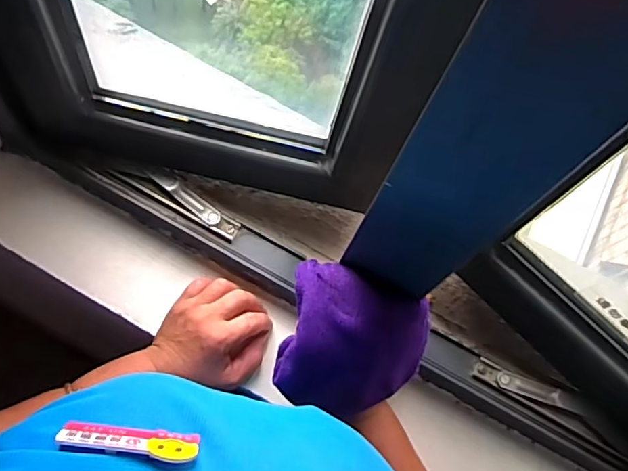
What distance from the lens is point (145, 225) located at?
0.583 metres

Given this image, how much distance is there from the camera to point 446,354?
0.564 metres

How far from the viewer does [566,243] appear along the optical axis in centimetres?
179.7

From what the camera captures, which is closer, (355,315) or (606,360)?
(355,315)

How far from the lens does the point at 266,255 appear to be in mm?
575

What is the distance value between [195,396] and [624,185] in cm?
179.0

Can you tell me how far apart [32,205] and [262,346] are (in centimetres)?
29.7

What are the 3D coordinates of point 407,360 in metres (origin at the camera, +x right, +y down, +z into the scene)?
(0.079, 0.106, 0.455)

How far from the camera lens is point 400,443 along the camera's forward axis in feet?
1.610

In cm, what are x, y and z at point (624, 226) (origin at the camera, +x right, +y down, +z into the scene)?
(88.8, -2.2, 162.3)

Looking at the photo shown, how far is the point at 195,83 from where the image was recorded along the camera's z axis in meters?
0.627

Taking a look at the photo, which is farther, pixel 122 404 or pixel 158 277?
pixel 158 277

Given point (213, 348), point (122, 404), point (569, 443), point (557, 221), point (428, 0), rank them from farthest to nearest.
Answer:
point (557, 221) → point (569, 443) → point (213, 348) → point (428, 0) → point (122, 404)

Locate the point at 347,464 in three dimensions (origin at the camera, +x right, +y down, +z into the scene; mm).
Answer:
(21, 142, 328)

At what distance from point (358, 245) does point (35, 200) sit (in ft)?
1.250

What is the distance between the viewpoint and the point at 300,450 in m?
0.324

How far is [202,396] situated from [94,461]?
0.302ft

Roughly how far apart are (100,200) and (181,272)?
5.03 inches

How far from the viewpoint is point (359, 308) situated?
408 millimetres

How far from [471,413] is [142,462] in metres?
0.389

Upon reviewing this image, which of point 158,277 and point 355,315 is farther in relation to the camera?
point 158,277

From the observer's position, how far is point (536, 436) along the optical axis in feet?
1.799

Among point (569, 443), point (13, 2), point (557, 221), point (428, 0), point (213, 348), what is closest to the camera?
point (428, 0)
